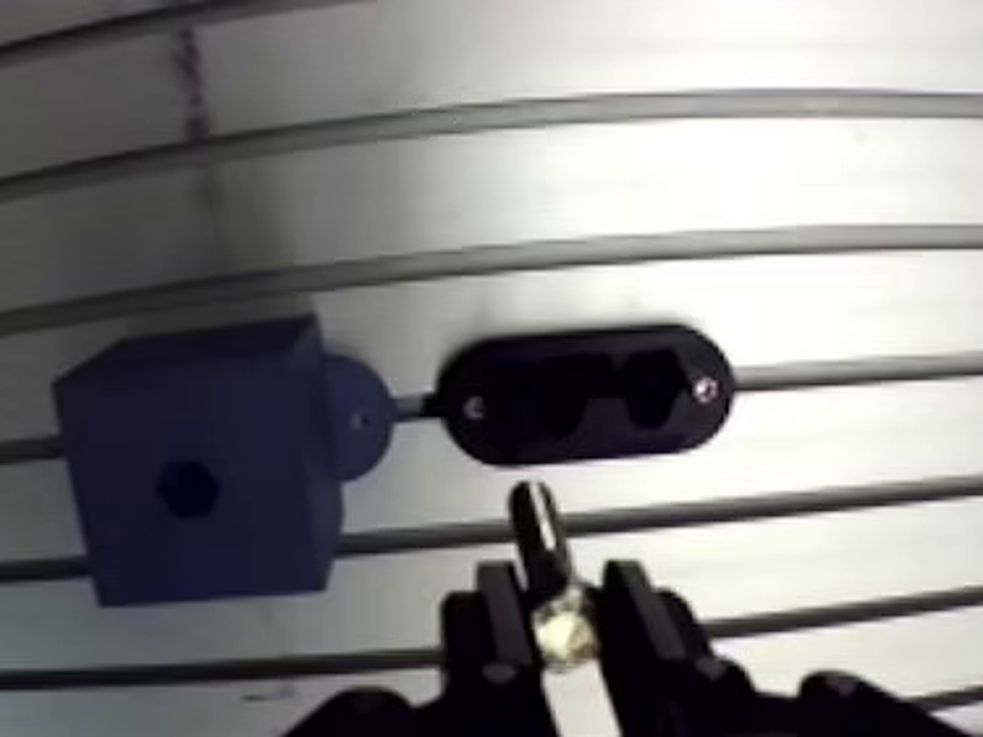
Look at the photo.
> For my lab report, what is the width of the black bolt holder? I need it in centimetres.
4 cm or so.
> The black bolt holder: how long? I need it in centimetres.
About 11 cm, I think.
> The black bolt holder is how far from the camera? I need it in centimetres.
It's about 33 cm away.
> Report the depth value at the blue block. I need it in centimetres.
It's 30 cm away.
